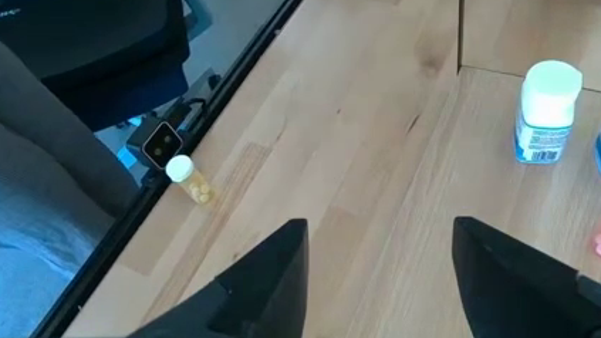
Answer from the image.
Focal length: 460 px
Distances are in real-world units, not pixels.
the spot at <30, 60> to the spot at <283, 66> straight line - 74.0 cm.
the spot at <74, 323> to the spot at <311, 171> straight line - 28.2 cm.
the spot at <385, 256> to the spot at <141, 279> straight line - 25.7 cm.
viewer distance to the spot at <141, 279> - 48.4 cm.
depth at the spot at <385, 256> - 38.0 cm.
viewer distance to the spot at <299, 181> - 49.7 cm.
